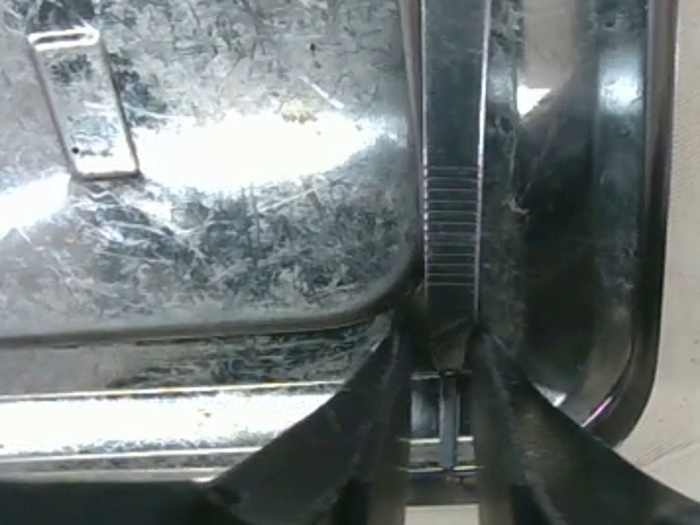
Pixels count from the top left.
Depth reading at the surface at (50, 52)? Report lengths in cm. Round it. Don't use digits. thirteen centimetres
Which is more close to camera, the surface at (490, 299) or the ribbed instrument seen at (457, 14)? the ribbed instrument seen at (457, 14)
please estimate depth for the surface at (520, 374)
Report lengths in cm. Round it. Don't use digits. twelve centimetres
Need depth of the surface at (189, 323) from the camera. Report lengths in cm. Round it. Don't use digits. fifteen centimetres
